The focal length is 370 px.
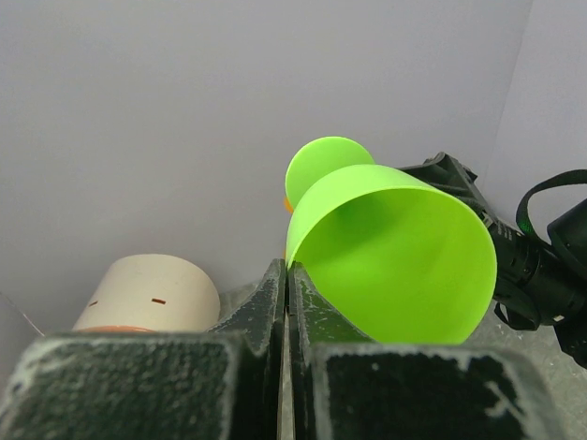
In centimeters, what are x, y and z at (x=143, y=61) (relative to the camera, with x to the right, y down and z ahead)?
(-23.3, -24.7, 56.6)

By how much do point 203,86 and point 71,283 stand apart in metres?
0.47

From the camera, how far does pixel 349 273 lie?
19.2 cm

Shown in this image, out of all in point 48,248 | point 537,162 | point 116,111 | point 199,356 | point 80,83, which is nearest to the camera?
point 199,356

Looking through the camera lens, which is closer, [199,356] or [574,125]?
[199,356]

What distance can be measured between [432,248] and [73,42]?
1.891ft

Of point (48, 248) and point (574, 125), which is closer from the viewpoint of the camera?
point (48, 248)

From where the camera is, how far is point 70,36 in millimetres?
512

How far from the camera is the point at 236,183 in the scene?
758 millimetres

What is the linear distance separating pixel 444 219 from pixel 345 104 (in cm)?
65.1

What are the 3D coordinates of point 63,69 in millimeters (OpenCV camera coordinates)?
(-335, -219, 528)

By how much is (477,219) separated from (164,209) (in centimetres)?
66.9

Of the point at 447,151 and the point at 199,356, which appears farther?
the point at 447,151

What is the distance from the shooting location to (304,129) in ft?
2.48

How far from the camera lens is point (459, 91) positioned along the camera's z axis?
34.19 inches

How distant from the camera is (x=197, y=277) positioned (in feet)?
2.23

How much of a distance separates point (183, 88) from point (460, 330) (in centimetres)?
59.0

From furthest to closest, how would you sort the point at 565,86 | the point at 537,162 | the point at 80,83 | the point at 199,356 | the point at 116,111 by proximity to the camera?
1. the point at 537,162
2. the point at 565,86
3. the point at 116,111
4. the point at 80,83
5. the point at 199,356

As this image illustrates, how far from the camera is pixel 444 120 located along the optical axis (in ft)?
2.96

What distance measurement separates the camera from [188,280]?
25.98 inches

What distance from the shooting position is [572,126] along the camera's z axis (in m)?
0.81

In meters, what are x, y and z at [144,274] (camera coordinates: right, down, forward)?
(-0.260, 0.096, 0.638)

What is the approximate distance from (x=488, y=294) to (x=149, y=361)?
144 millimetres
